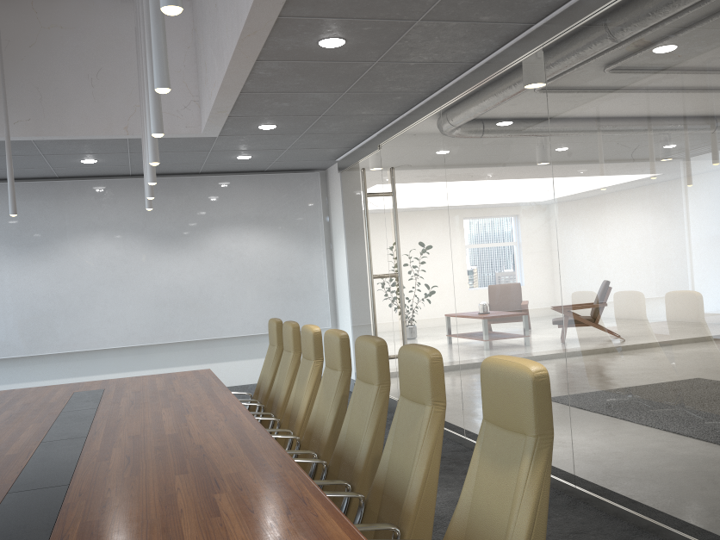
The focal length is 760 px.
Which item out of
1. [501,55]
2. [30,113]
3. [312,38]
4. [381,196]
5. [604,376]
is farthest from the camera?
[381,196]

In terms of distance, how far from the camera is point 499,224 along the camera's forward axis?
6.49 m

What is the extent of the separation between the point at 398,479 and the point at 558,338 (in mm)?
2560

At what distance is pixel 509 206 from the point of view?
630cm

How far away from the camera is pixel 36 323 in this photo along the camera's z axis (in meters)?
10.9

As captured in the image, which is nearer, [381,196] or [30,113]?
[30,113]

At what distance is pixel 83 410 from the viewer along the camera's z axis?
19.0 ft

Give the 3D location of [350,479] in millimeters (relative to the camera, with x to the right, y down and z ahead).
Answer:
(-48, 1125, 4090)

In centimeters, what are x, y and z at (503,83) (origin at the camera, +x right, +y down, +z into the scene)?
(118, -153, 626)

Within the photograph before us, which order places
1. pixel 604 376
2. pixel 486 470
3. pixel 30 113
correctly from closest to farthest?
pixel 486 470 → pixel 604 376 → pixel 30 113

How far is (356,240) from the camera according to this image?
423 inches

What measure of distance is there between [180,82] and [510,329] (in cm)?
474

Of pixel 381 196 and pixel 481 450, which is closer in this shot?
pixel 481 450

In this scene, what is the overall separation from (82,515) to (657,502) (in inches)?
134

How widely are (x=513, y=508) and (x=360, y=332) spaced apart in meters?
8.30

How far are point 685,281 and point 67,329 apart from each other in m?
9.07

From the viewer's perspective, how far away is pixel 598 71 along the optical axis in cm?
498

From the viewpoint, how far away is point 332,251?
12.3 metres

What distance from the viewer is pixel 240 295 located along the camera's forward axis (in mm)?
11727

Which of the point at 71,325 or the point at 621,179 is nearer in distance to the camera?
the point at 621,179

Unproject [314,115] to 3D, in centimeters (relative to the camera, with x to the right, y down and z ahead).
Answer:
(-48, -165, 822)

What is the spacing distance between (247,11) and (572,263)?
2.81 meters

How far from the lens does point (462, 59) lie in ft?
21.1
